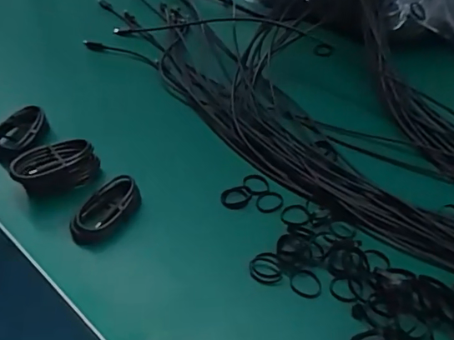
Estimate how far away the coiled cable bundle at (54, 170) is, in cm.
48.5
